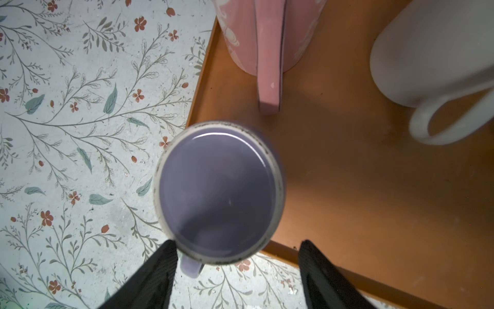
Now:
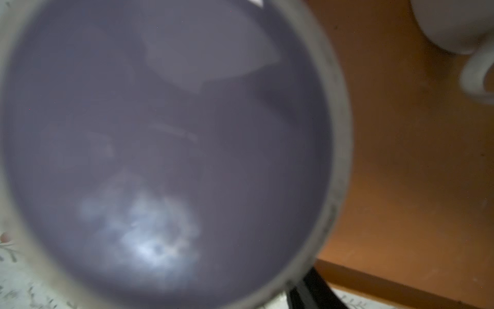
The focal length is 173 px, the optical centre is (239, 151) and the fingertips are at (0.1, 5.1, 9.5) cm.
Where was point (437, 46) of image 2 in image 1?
[395, 102]
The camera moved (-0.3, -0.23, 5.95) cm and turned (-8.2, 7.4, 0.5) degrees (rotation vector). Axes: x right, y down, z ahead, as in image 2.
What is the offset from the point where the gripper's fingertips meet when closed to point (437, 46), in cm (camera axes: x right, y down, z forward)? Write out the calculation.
Match in image 1: (395, 102)
Lens distortion: small
Corrected for the turn = (395, 102) rotated by (8.2, -7.4, -0.5) degrees = (364, 79)
Parallax in x = 364 − 437 = -73 px
Pixels from centre = 364 − 239 = 125 px
Depth = (focal length × move right − pixels from centre × move ahead) ÷ parallax = (173 × (-0.3) − 125 × 5.95) ÷ (-73) = (-51.9 − 743.75) ÷ (-73) = -795.65 ÷ (-73) = 10.9 cm
Right of the camera ≈ 12.5 cm
Down from the camera ≈ -6.2 cm
From the fingertips = (right, down, depth) − fingertips = (12.5, -6.2, 10.9) − (0.1, 5.1, 9.5) = (12.4, -11.3, 1.4) cm
Is that point where the fingertips would close? no
